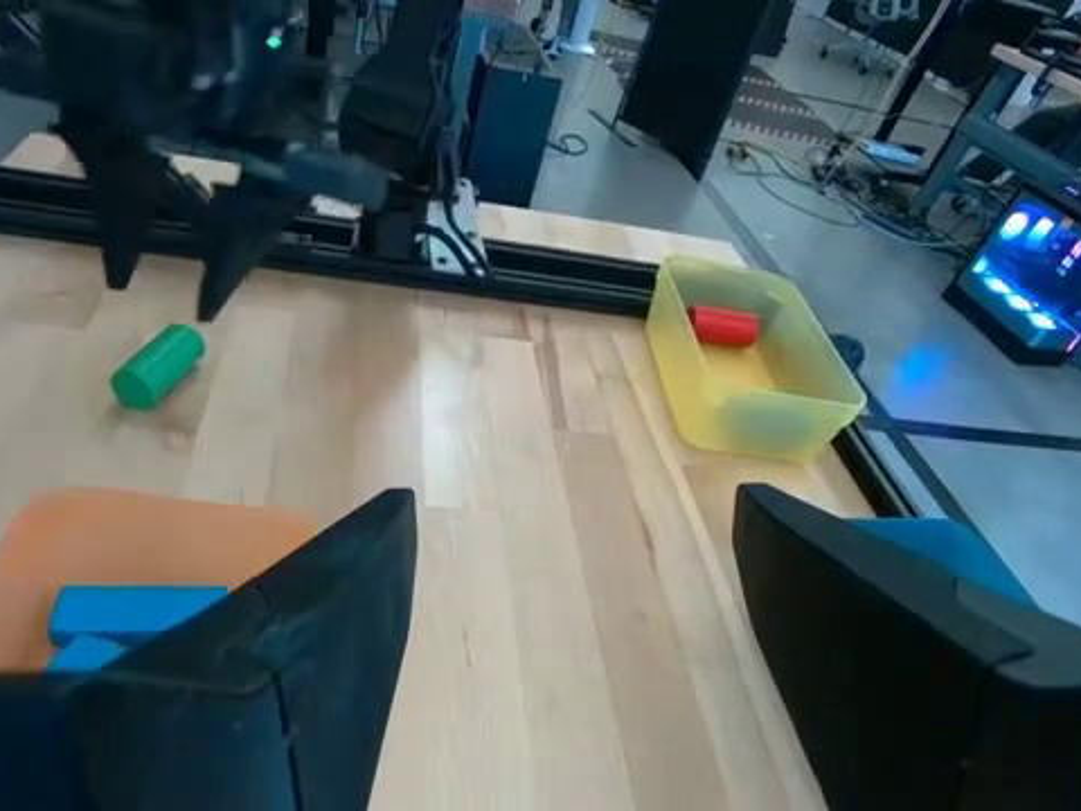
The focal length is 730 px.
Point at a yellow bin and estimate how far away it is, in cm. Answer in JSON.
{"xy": [764, 397], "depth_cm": 51.2}
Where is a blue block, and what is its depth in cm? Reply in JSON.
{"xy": [115, 611], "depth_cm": 33.2}
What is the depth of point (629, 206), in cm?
299.0
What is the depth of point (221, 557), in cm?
35.2
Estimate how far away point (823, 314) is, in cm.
265.4
